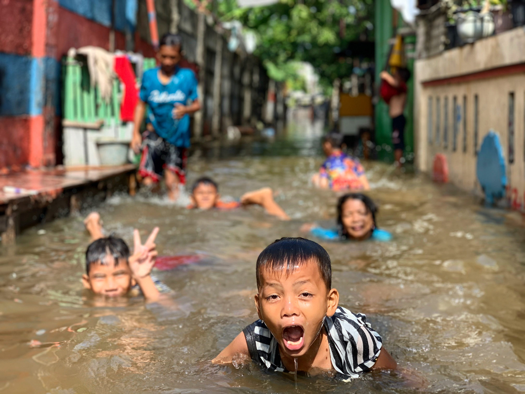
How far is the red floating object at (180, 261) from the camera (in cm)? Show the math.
Endpoints: (154, 263), (200, 260)
Actual span ≈ 35.6 cm
Span in the image = sqrt((200 - 154)^2 + (263 - 260)^2) = 46 px
Focal length ≈ 670 px
Distance from the camera = focal length * actual span / span in the image = 670 * 35.6 / 46 = 518.5 cm
